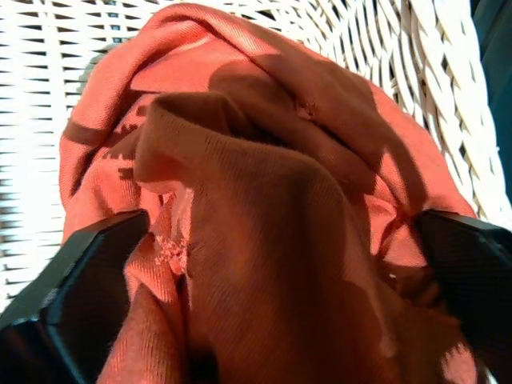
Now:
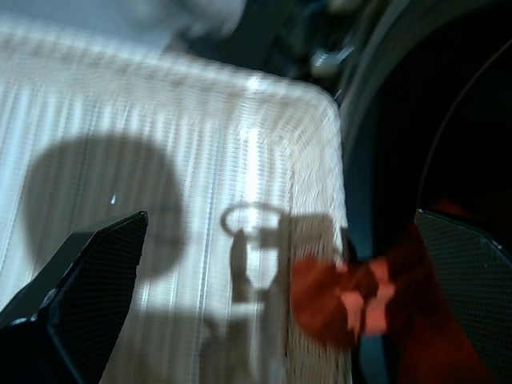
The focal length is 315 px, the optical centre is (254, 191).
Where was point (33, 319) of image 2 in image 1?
on the gripper
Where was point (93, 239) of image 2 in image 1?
on the gripper
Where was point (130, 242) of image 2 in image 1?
on the gripper
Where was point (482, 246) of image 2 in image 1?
on the gripper
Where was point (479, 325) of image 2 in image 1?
on the gripper
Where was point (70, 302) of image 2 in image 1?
on the gripper
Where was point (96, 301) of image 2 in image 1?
on the gripper
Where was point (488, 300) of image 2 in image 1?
on the gripper
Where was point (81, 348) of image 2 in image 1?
on the gripper
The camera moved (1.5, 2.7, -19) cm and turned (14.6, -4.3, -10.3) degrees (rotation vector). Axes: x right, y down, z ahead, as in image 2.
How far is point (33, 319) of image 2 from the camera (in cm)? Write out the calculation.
Same point in image 1: it moves with the camera, so can't triangulate
Depth by eye ≈ 5.5 cm
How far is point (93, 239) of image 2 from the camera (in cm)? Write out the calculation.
Same point in image 1: it moves with the camera, so can't triangulate
Depth by eye ≈ 7.5 cm
